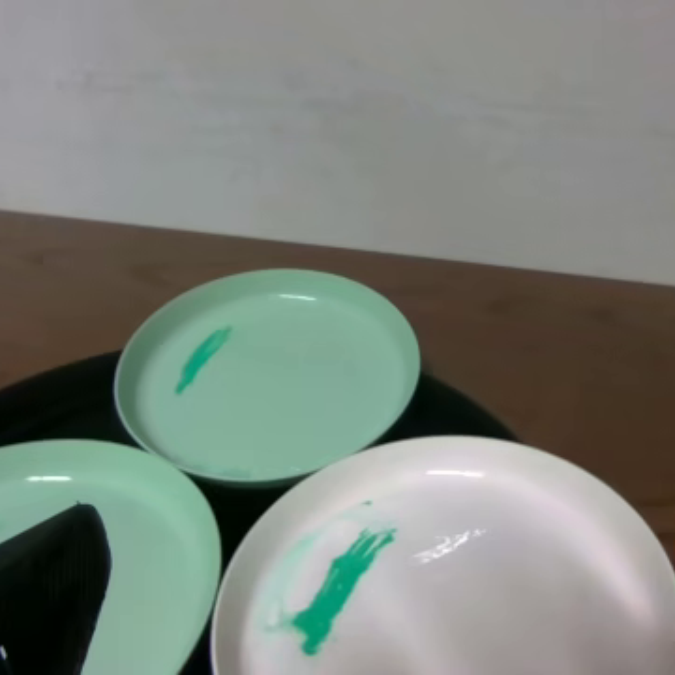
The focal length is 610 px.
the big round black tray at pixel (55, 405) horizontal side vs hand: left
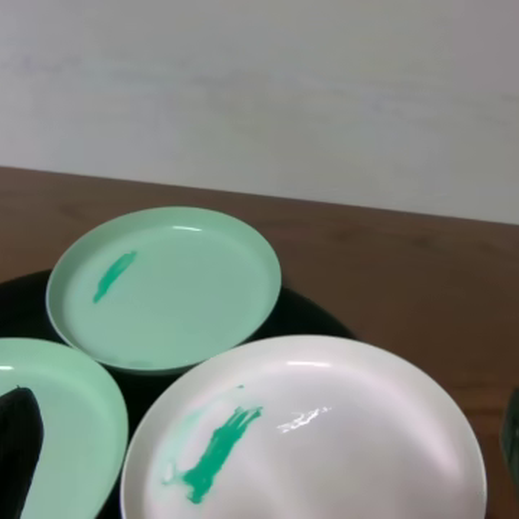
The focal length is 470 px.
the black tray at pixel (0, 312) horizontal side vs hand: left
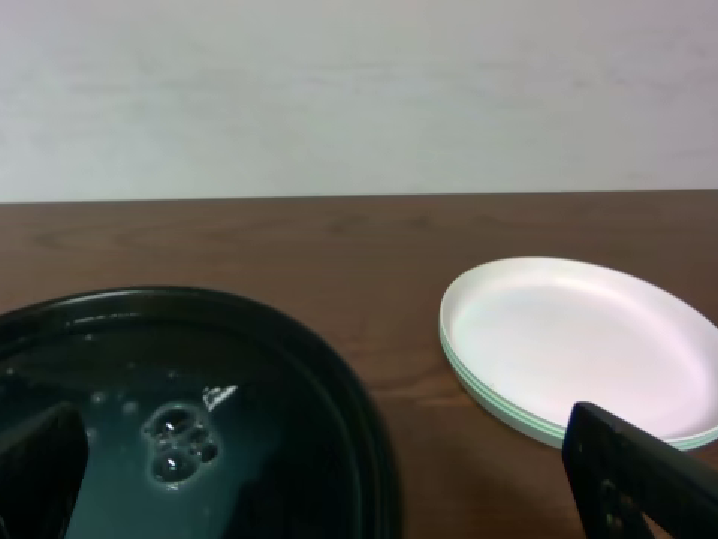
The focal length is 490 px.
the white plate at pixel (566, 334) horizontal side vs hand: right
